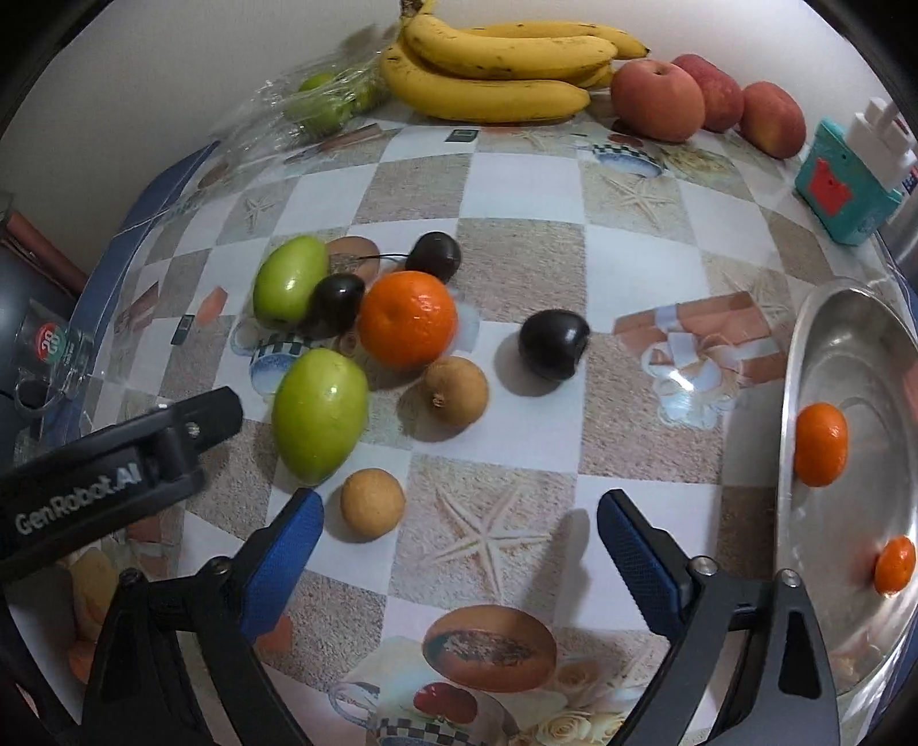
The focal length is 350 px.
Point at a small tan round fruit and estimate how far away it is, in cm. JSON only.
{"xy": [371, 493], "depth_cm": 11.8}
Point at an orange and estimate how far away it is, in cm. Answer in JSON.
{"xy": [409, 319], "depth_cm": 12.5}
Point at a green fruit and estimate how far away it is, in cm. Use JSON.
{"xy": [320, 412], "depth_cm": 12.0}
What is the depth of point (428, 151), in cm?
19.8
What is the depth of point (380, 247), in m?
0.178
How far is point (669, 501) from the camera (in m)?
0.118
